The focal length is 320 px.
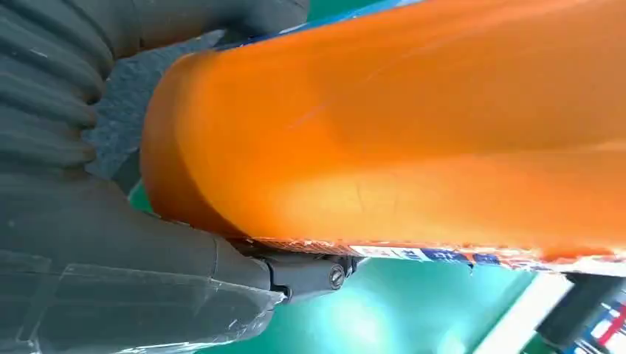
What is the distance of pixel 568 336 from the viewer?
33.01 inches

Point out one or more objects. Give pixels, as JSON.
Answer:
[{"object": "orange bottle", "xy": [413, 125]}]

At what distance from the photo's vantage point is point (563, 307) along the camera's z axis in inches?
33.32
